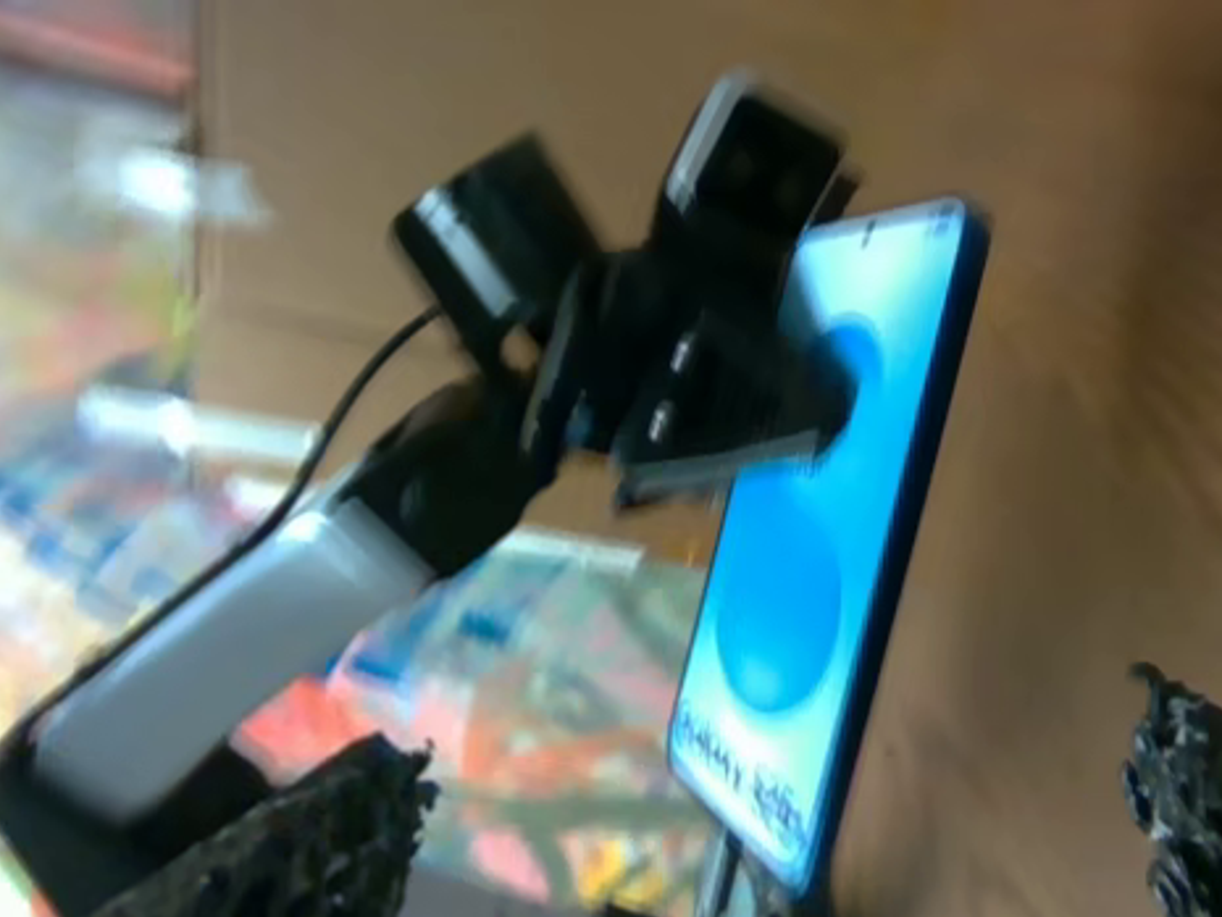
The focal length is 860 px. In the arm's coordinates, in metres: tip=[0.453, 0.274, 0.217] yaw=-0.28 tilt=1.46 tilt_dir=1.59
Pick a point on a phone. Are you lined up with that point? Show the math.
Phone: pixel (884, 274)
Spot straight below the gripper: right of the picture
Offset right in the picture: about 0.000 m
Offset up in the picture: about 0.132 m
Picture right, in the arm's axes = (cos(yaw), sin(yaw)) = (cos(-0.28), sin(-0.28)) = (0.961, -0.276)
Picture up, in the arm's axes = (-sin(yaw), cos(yaw)) = (0.276, 0.961)
Move = offset right * picture right + offset up * picture up = 0.000 * (0.961, -0.276) + 0.132 * (0.276, 0.961) = (0.036, 0.127) m
New position = tip + move = (0.453, 0.274) + (0.036, 0.127) = (0.489, 0.401) m
Distance to move = sqrt(0.036^2 + 0.127^2) = 0.132 m
Lined up (within 0.02 m)? 0.132 >= 0.02, so no
